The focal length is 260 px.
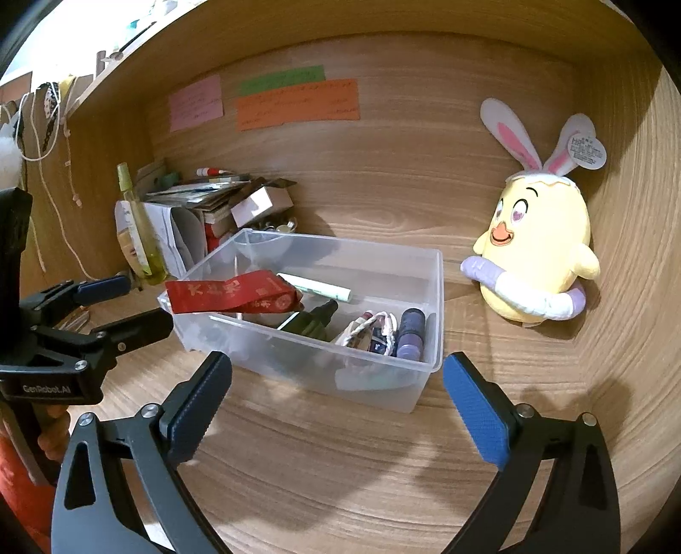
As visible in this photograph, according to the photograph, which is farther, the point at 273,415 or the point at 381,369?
the point at 273,415

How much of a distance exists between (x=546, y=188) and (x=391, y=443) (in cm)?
28.4

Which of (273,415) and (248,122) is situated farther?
(248,122)

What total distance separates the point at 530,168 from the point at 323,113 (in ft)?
0.968

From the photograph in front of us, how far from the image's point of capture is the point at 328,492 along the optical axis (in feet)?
0.478

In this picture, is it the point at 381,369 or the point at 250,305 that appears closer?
the point at 381,369

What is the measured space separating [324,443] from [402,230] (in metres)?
0.318

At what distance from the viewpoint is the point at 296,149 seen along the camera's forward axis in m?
0.372

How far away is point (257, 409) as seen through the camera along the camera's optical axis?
0.209 metres

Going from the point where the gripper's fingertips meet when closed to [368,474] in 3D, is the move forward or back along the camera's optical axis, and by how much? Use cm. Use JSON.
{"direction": "forward", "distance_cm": 2.7}

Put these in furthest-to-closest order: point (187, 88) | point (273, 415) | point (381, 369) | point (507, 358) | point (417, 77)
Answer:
point (187, 88), point (417, 77), point (507, 358), point (273, 415), point (381, 369)

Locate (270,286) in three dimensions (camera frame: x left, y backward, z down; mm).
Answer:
(65, -257, 3)

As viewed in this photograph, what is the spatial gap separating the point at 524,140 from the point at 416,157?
0.514 feet

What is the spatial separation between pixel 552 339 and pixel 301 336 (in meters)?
0.297

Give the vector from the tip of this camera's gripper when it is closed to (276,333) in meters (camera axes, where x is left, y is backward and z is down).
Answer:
(0.044, -0.056, 0.000)

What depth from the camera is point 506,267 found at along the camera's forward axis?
22.7 cm

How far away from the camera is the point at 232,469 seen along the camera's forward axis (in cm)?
15.9

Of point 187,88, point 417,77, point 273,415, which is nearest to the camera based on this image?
point 273,415

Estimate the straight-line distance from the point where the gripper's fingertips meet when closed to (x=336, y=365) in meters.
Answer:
0.057

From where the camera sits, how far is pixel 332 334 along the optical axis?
0.922 feet

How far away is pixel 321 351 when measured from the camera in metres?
0.177

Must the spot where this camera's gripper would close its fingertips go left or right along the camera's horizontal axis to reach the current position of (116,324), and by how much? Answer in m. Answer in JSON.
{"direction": "left", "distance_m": 0.118}

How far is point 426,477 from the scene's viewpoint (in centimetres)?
14.8

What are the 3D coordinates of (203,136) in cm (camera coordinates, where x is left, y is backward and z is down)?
(24.9, -39.7, -27.7)

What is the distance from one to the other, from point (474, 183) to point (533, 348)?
0.765 feet

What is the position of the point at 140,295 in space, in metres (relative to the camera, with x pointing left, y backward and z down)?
(0.336, -0.362, 0.022)

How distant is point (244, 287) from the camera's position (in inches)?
9.88
